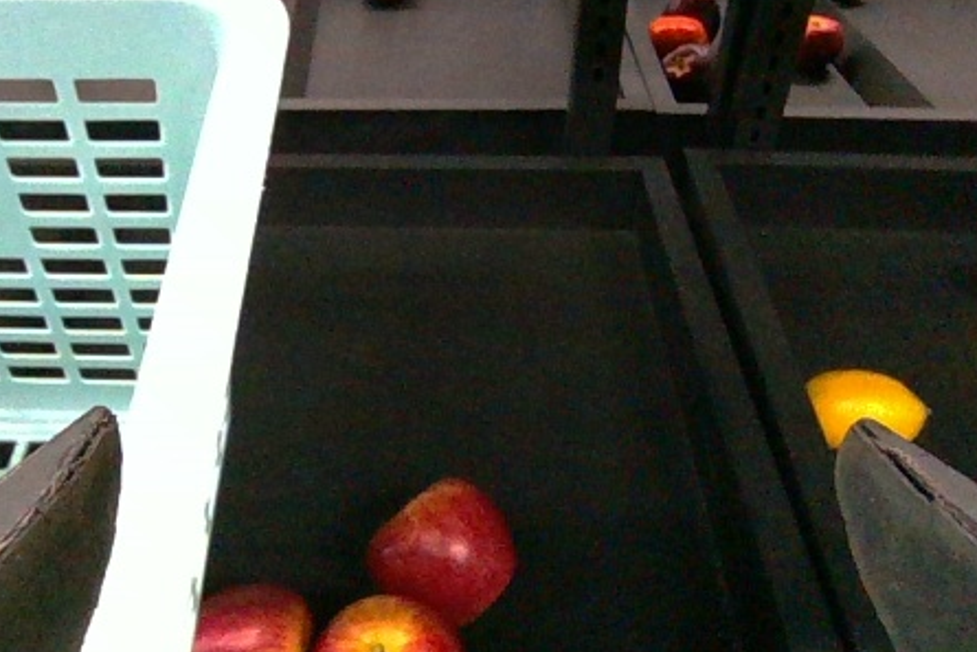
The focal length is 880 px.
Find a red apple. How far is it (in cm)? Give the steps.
Position in the image: (446, 556)
Edge pixels: (401, 510), (493, 601)
Span in the image = √((493 - 401)² + (601 - 510)²) = 129 px
Actual span ≈ 7.1 cm
Distance from the camera = focal length · actual span / span in the image = 880 · 7.1 / 129 = 48.4 cm
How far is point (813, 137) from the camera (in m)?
0.89
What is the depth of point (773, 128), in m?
0.85
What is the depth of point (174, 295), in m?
0.19
